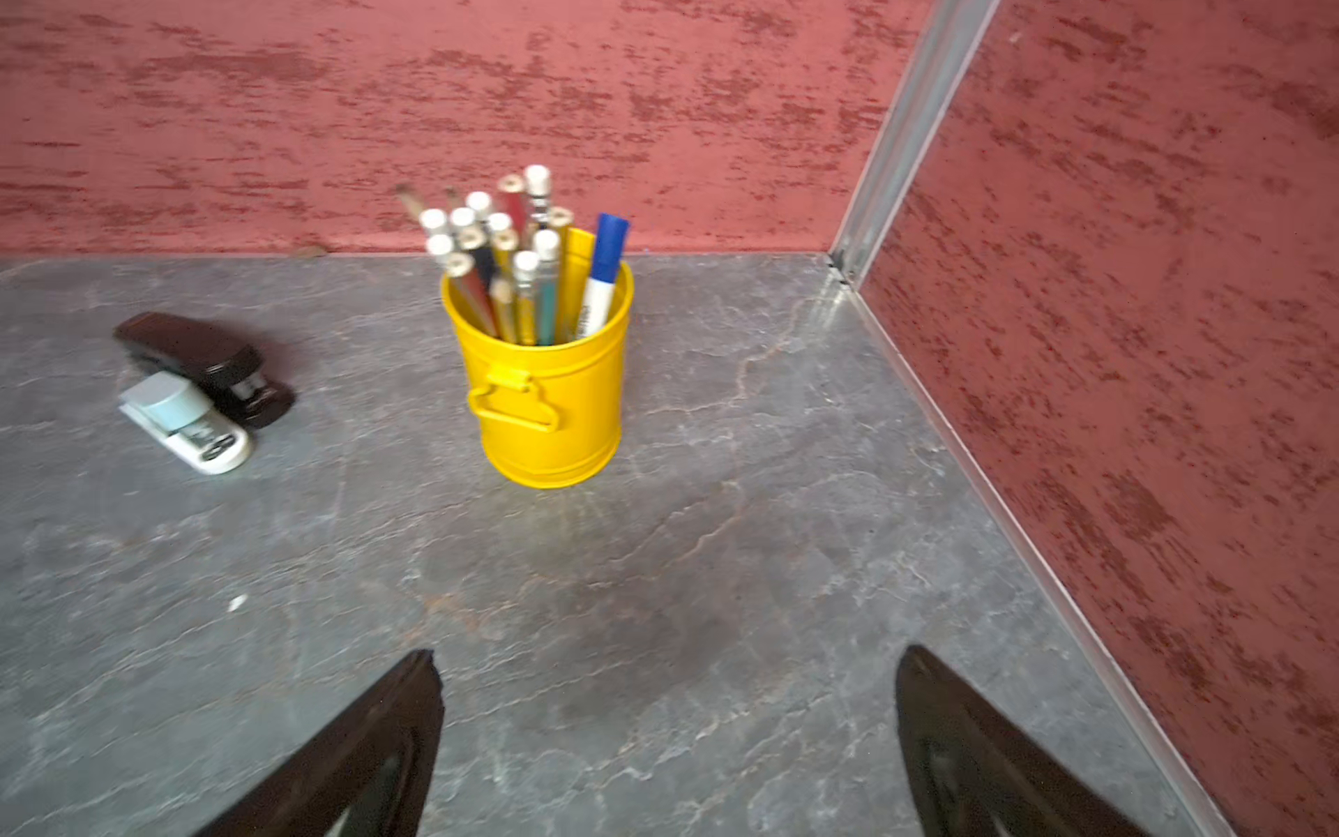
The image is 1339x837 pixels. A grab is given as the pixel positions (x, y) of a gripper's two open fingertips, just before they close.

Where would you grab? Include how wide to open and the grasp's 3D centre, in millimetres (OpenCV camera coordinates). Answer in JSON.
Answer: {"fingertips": [[108, 445], [263, 346]], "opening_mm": 89, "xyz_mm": [-284, -10, 286]}

